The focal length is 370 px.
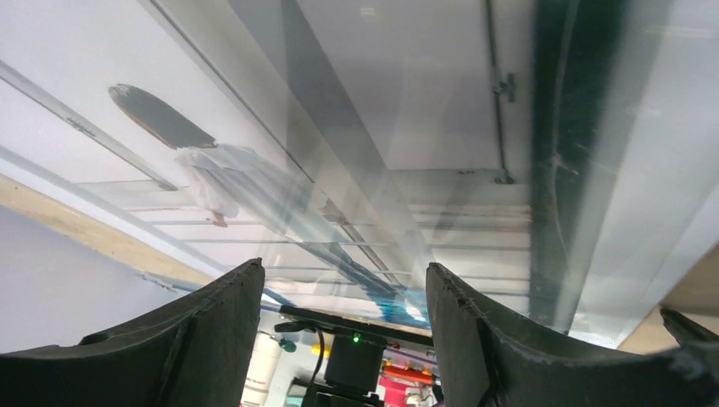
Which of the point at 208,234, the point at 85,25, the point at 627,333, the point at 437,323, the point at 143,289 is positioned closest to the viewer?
the point at 85,25

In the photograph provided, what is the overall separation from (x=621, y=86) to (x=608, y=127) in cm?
1.0

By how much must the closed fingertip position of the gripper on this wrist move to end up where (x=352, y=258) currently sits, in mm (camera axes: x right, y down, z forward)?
(1, 2, 40)

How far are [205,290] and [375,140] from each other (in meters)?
0.065

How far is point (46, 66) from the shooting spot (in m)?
0.105

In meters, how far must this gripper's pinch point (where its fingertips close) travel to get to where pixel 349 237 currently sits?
0.020

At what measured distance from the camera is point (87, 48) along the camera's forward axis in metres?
0.093

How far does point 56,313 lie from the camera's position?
0.372m

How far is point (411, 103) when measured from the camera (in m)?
0.082

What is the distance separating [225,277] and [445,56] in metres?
0.091

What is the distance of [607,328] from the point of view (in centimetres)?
18.4

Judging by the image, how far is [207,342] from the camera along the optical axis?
9.0cm

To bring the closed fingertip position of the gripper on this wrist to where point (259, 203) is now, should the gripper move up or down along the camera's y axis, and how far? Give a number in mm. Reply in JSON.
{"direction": "up", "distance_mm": 26}

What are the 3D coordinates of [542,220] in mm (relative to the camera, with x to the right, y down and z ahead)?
(53, 4, 109)

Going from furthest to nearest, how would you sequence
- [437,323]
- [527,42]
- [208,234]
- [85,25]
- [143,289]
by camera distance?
[143,289] > [208,234] > [437,323] > [85,25] > [527,42]

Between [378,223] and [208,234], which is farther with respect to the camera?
[208,234]

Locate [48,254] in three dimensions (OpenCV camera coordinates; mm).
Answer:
(-310, 47, 353)

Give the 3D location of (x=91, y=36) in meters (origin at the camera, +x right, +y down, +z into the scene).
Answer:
(-0.067, -0.042, 0.088)

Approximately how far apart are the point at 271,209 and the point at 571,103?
4.75 inches

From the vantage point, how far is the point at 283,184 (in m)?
0.135

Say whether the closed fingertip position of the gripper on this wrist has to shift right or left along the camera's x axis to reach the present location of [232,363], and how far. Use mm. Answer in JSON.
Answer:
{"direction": "left", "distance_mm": 31}

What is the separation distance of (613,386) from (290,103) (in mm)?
84

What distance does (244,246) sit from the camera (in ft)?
0.723

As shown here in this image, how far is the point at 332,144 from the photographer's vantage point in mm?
103

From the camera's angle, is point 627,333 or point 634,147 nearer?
point 634,147

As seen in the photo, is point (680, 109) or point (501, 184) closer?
point (680, 109)

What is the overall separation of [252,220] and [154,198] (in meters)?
0.054
